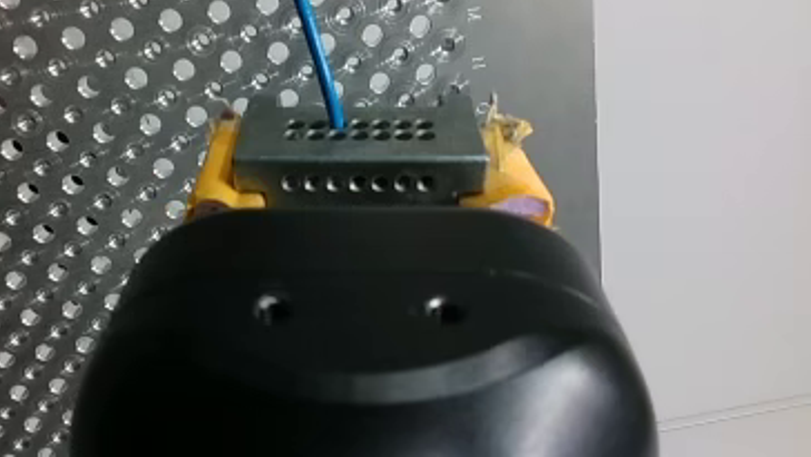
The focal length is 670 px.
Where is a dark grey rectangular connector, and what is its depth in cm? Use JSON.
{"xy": [406, 159], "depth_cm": 12.5}
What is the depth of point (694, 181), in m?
0.317
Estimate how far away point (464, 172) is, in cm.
12.6
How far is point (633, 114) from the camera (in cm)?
30.2
